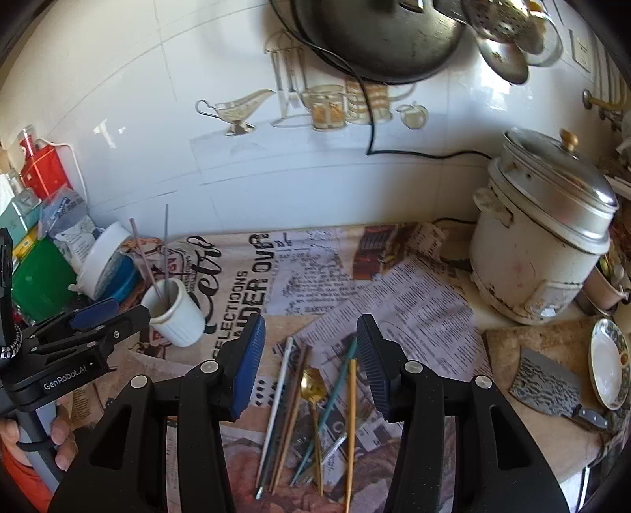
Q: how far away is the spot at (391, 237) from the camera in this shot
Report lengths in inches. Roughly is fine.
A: Roughly 18 inches.
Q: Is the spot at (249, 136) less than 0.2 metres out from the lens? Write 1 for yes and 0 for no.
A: 0
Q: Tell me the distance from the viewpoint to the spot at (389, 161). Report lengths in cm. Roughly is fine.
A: The camera is 37 centimetres from the spot at (389, 161).
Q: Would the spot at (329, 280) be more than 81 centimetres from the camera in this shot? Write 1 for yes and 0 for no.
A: 0
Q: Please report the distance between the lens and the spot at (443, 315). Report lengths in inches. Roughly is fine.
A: The camera is 14 inches from the spot at (443, 315).
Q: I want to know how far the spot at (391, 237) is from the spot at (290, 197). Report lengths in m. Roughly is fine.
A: I get 0.21 metres.
